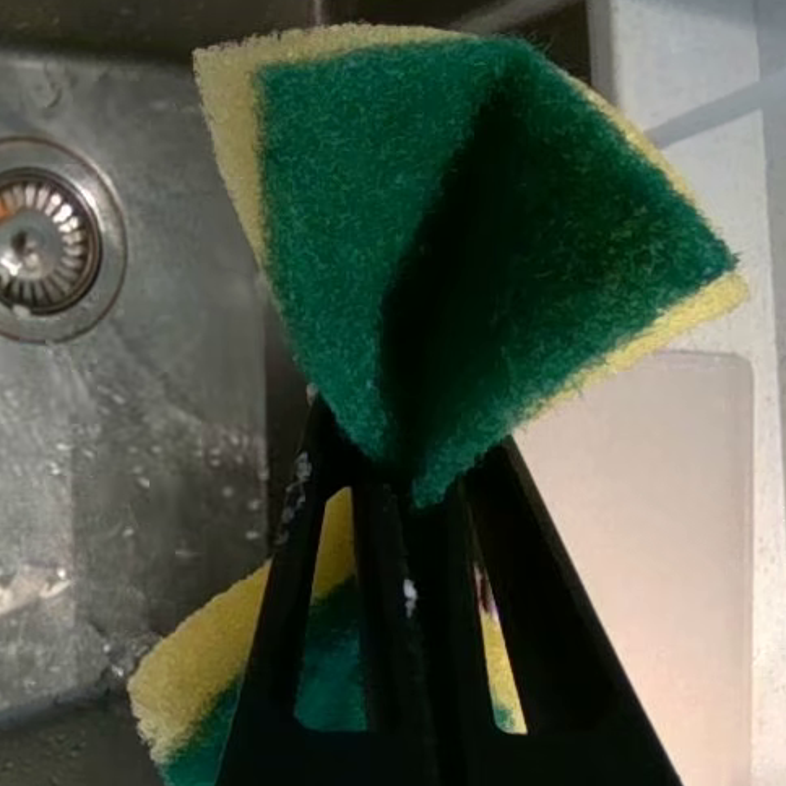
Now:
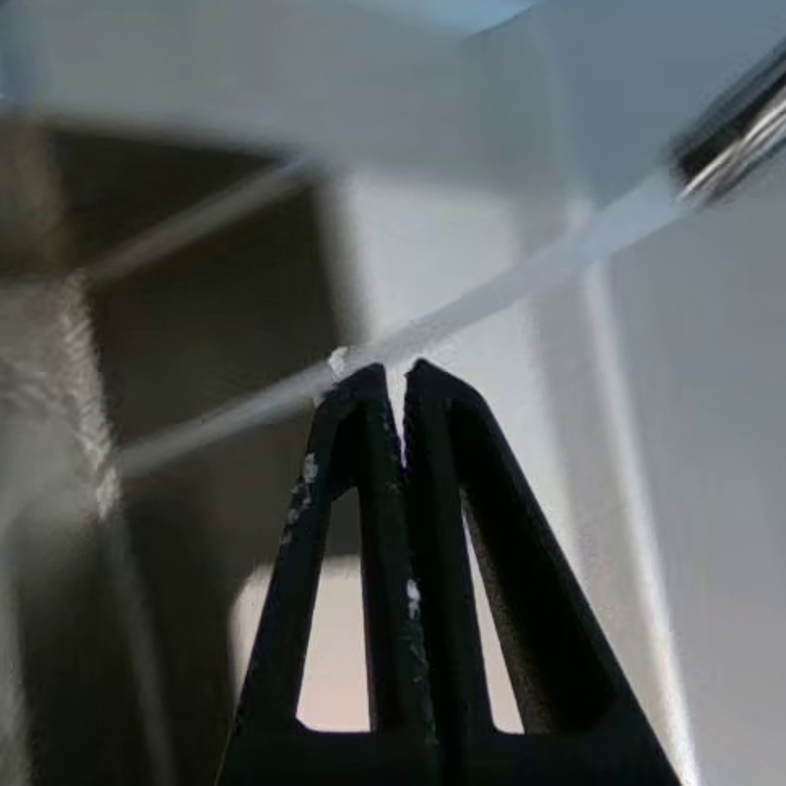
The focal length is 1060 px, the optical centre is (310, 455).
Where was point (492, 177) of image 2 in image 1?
[747, 7]
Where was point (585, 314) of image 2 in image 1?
out of view
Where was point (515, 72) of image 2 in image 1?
out of view
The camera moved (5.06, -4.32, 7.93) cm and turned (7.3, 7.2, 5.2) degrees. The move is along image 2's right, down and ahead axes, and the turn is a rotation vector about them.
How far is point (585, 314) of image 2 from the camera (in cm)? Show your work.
Same point in image 1: out of view, so can't triangulate
Depth ≈ 55.8 cm
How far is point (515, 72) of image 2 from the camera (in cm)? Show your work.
Same point in image 1: out of view, so can't triangulate
Depth ≈ 57.0 cm
